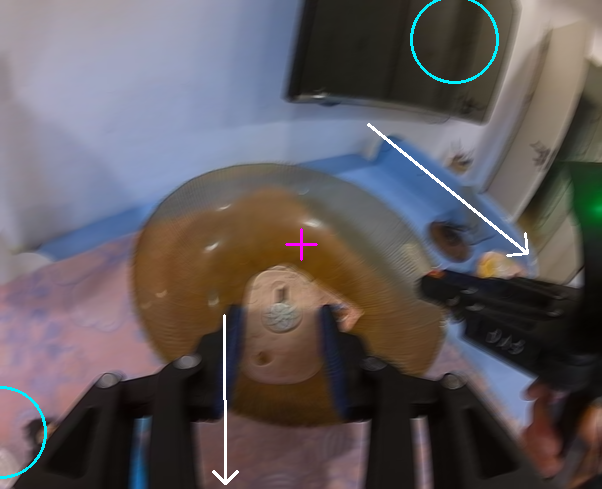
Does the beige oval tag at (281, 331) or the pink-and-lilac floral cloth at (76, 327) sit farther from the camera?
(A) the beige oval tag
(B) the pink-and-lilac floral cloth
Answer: (B) the pink-and-lilac floral cloth
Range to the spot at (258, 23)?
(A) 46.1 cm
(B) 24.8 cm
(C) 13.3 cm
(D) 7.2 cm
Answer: (B) 24.8 cm
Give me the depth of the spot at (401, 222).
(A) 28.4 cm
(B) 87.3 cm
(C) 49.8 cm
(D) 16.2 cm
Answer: (A) 28.4 cm
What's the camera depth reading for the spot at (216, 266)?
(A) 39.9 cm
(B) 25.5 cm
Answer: (B) 25.5 cm
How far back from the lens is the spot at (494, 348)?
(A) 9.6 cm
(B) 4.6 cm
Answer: (A) 9.6 cm
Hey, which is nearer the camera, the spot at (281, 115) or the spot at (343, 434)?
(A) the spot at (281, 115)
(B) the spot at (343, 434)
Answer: (B) the spot at (343, 434)
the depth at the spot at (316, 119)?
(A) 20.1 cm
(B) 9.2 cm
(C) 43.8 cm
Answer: (C) 43.8 cm
